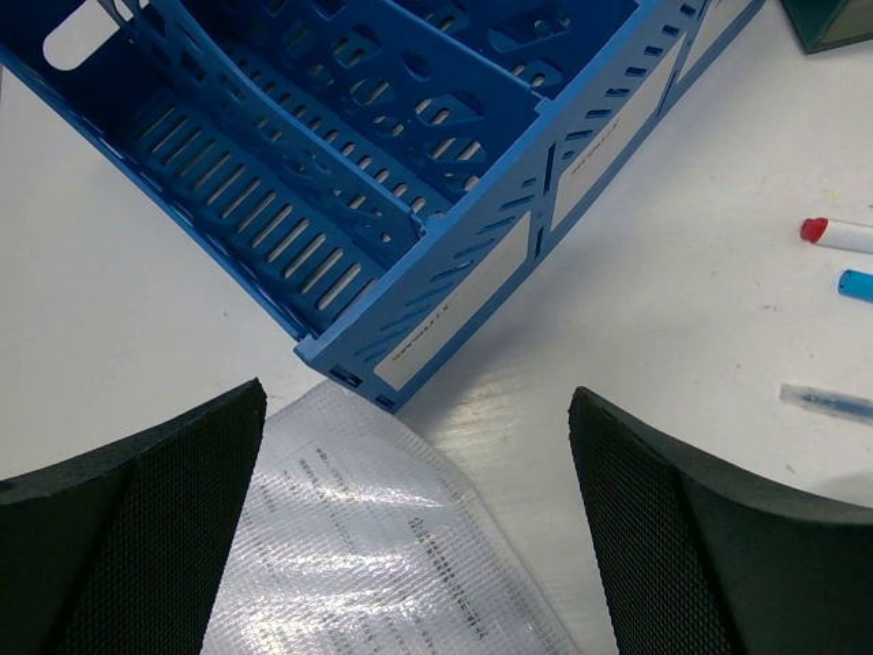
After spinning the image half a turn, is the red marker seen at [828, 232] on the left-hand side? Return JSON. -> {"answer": "yes"}
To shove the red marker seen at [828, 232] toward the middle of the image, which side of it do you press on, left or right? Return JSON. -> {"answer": "right"}
